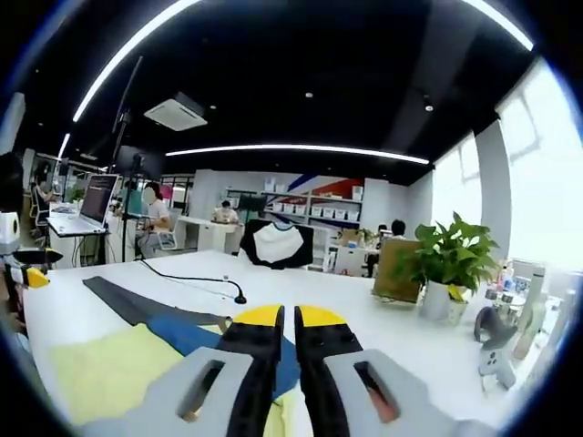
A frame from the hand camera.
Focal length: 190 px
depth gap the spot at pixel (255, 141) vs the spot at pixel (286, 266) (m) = 2.97
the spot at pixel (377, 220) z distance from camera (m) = 4.75
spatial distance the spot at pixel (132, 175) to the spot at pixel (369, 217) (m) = 5.05
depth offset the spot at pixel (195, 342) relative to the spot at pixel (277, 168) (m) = -5.37
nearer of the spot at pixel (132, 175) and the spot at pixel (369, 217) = spot at pixel (132, 175)
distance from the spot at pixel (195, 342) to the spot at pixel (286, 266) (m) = 0.82
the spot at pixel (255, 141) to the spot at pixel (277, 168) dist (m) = 1.67
